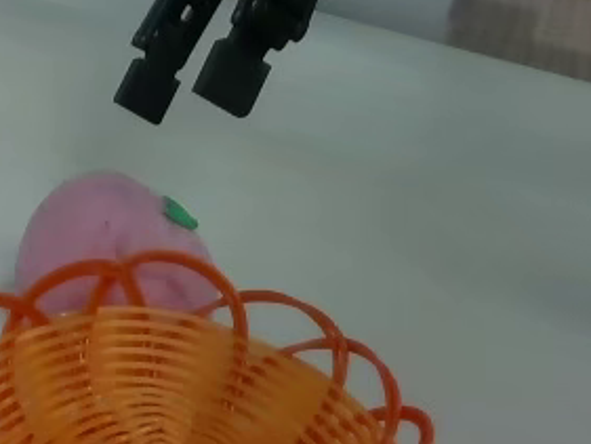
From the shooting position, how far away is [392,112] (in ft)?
2.102

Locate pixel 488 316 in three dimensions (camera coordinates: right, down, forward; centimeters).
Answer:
(6.6, 3.2, 45.7)

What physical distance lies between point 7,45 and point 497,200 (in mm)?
242

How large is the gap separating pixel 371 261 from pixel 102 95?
16.6 centimetres

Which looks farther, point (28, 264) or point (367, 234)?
point (367, 234)

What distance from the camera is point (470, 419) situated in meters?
0.391

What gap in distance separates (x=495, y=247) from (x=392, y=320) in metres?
0.093

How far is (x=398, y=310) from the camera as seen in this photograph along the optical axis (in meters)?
0.446

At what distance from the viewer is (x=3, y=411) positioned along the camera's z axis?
11.72 inches

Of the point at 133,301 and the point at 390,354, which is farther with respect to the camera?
the point at 390,354

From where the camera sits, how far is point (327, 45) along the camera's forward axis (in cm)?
73.0

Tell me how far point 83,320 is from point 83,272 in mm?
13

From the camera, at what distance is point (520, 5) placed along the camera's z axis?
2.590 m

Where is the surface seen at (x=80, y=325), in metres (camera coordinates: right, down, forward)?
(-0.054, 0.026, 0.319)

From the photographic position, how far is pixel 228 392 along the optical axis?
1.075 ft

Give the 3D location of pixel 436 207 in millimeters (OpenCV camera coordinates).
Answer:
(57, -6, 539)

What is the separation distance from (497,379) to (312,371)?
4.10 inches

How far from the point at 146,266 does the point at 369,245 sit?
15.7 cm

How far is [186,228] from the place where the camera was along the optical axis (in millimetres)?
375

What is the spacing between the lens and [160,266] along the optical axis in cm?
35.3

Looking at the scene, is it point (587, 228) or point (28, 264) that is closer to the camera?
point (28, 264)

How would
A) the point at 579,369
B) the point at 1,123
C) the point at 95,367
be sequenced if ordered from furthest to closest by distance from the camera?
the point at 1,123 > the point at 579,369 > the point at 95,367

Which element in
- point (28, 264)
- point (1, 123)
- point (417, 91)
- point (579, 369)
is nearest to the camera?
point (28, 264)
